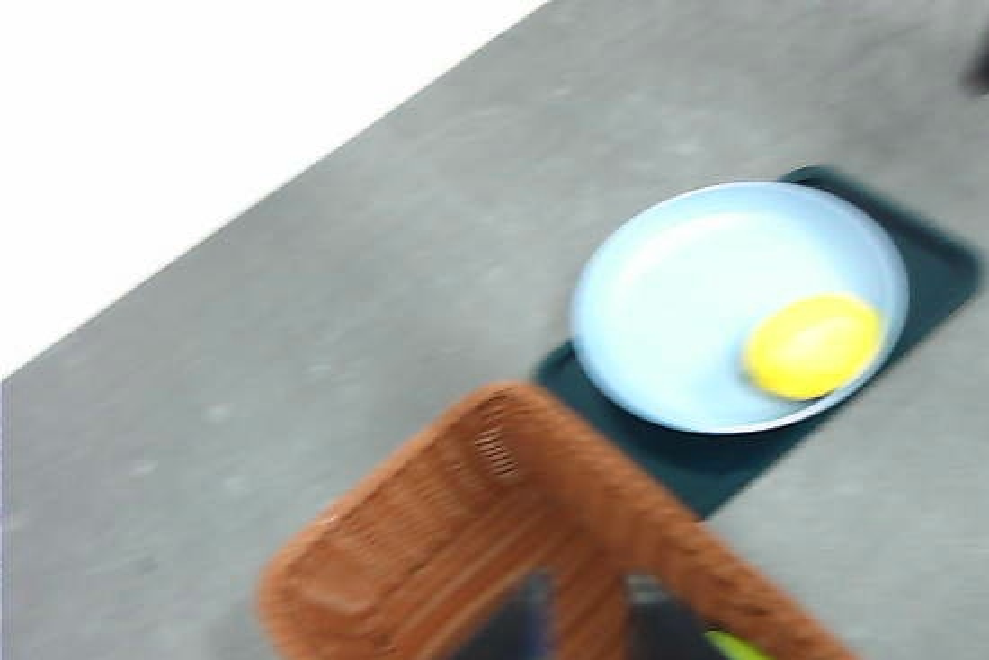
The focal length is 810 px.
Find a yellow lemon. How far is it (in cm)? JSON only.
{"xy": [820, 340], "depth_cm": 46.6}
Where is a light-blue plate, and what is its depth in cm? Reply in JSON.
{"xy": [677, 288], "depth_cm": 56.6}
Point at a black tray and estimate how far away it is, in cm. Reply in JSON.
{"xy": [705, 468], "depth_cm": 48.5}
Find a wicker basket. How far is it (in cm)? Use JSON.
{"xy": [506, 490], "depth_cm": 50.6}
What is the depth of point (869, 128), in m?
0.61
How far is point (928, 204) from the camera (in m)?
0.56
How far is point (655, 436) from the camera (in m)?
0.51
